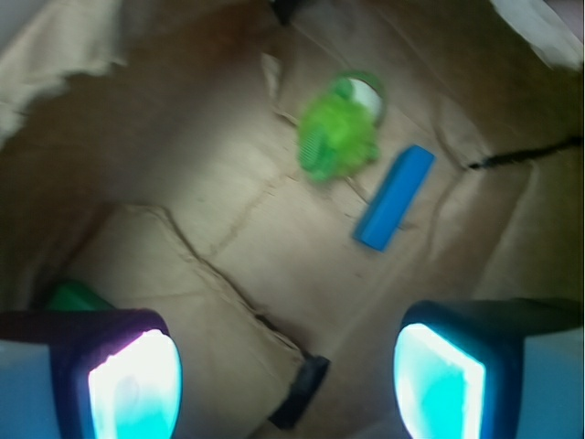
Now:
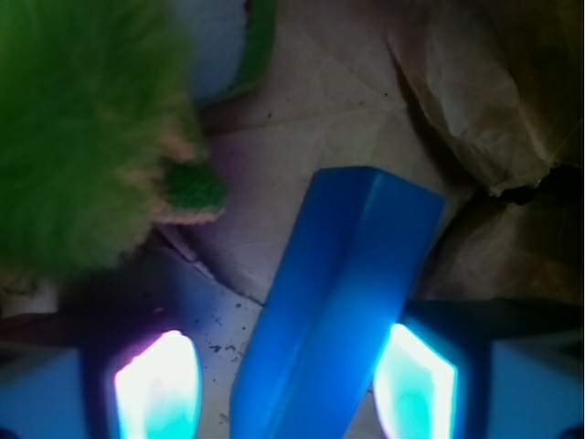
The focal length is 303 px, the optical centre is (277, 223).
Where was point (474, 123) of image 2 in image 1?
[457, 140]
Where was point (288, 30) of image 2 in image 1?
[391, 106]
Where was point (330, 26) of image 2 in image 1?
[406, 105]
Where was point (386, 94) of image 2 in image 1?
[427, 130]
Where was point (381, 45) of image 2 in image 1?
[426, 112]
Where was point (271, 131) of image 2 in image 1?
[379, 139]
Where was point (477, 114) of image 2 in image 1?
[459, 137]
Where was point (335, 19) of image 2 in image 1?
[409, 103]
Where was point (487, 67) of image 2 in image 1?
[462, 120]
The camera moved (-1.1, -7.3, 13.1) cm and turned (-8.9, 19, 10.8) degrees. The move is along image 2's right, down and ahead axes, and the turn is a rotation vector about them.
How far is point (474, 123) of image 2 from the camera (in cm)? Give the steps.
Same point in image 1: (457, 140)
Lens distortion: too large to triangulate
Estimated depth ≈ 6.9 cm
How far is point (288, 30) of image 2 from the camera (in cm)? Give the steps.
Same point in image 1: (391, 106)
Lens distortion: too large to triangulate
Estimated depth ≈ 7.1 cm
